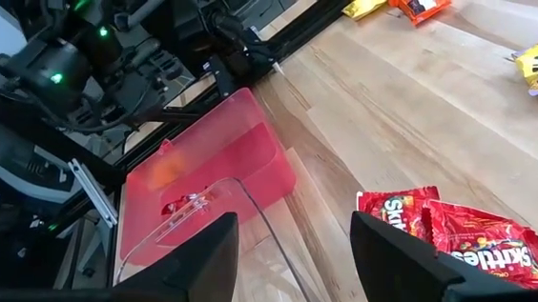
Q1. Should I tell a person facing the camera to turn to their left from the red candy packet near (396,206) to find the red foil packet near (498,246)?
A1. yes

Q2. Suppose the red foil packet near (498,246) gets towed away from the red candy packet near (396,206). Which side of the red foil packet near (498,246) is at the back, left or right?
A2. left

